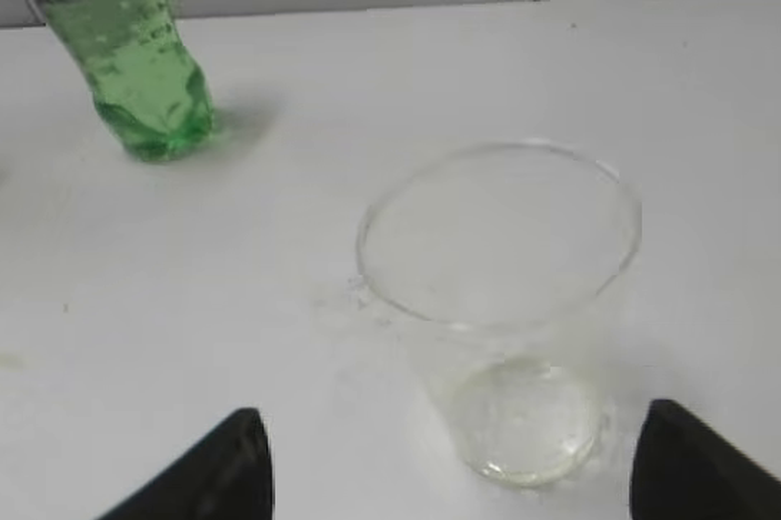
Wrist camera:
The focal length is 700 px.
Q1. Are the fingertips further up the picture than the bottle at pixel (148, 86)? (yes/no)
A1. no

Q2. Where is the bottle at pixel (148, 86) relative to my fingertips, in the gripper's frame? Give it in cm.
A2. left 15.3, up 3.0, forward 28.8

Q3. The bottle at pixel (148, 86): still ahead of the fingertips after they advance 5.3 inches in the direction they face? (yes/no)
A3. yes

